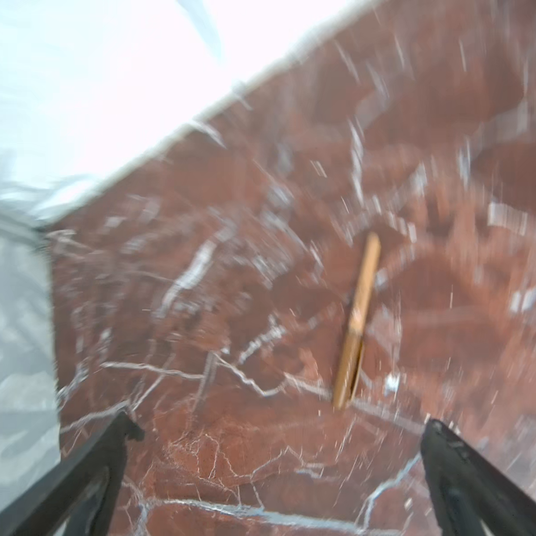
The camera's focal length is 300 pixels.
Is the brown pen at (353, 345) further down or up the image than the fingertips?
up

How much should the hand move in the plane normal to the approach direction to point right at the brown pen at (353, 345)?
0.07 meters to the right / 0.08 meters down

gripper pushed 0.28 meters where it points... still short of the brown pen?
no

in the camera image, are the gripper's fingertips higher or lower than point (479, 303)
lower

